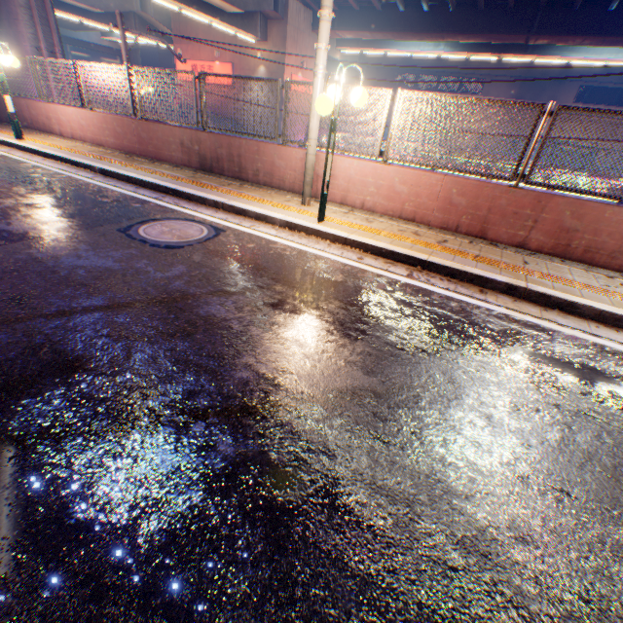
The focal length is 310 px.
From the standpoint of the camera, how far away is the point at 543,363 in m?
3.18

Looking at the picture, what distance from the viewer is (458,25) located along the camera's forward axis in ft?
69.8

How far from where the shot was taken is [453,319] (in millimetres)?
3736

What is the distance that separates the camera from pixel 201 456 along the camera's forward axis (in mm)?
1904

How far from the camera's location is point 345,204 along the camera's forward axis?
7129 millimetres

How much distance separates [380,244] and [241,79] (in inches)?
211

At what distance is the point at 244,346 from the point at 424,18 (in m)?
29.7

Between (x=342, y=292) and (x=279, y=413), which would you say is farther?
(x=342, y=292)

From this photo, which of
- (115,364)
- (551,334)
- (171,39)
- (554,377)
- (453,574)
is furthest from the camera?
(171,39)

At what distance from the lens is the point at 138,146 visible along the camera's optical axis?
9.55 meters

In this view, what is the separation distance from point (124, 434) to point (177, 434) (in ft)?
1.06

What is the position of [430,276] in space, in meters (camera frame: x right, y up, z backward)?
(1.82, 0.53, -4.76)

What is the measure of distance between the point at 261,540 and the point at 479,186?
6373mm

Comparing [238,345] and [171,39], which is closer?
[238,345]

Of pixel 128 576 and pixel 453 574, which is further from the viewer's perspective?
pixel 453 574

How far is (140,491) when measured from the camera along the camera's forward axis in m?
1.69

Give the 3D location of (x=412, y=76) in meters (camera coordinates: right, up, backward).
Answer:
(13.53, 31.58, -41.84)

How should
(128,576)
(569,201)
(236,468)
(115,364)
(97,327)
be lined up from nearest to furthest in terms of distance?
(128,576)
(236,468)
(115,364)
(97,327)
(569,201)

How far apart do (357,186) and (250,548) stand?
670cm

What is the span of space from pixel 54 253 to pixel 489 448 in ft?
16.9

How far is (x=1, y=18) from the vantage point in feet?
41.6

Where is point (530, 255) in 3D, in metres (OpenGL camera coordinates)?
(3.96, 1.01, -5.64)

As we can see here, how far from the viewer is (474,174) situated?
5.70 meters
